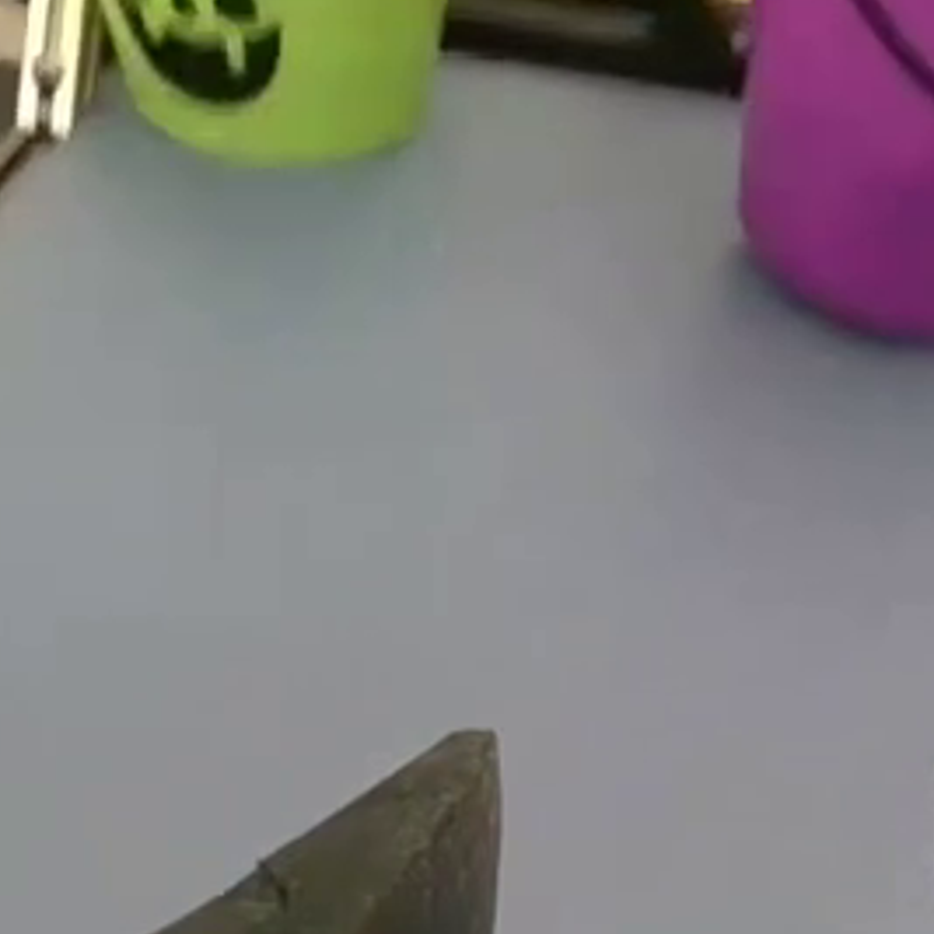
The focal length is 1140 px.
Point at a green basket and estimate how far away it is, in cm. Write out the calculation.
Location: (278, 33)
Edge pixels: (120, 54), (435, 54)
Span in pixels = 435 - 120 = 315 px
True span ≈ 10.5 cm
Depth = focal length * true span / span in pixels = 1140 * 10.5 / 315 = 38.0 cm
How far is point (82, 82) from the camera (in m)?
0.403
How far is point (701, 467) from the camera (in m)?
0.324
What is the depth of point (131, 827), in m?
0.227
